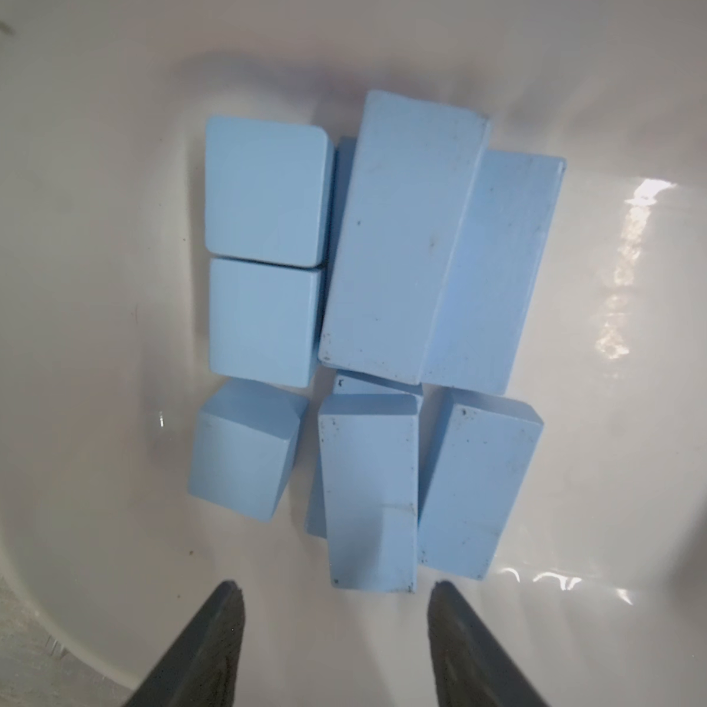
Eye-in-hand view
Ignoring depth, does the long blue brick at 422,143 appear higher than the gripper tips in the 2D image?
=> Yes
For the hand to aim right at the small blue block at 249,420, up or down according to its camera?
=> Up
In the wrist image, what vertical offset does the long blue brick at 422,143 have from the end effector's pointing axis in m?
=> 0.091m up
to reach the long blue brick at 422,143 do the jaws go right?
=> Yes
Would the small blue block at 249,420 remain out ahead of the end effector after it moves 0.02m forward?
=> Yes
